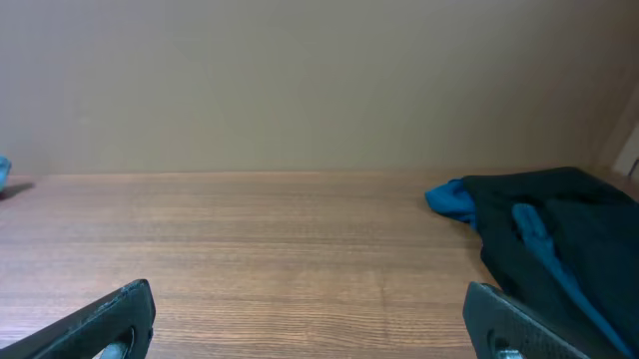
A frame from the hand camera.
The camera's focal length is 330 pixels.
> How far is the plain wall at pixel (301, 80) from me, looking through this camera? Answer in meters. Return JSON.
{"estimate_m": 0.548}
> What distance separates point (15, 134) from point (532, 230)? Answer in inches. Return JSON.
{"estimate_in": 34.3}
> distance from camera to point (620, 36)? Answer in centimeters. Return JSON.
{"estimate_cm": 49.9}
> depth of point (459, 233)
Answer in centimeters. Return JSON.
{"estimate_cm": 44.1}
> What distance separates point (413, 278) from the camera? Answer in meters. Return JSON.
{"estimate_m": 0.364}
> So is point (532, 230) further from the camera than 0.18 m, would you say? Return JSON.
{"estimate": true}
